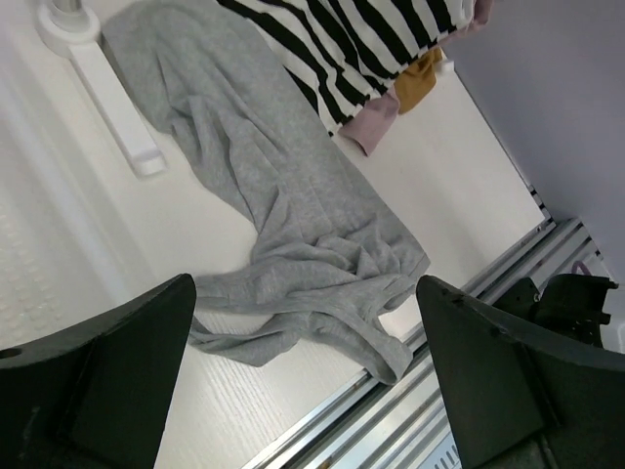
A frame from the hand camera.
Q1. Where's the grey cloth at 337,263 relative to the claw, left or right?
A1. right

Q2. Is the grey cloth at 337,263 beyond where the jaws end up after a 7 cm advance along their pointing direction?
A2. yep

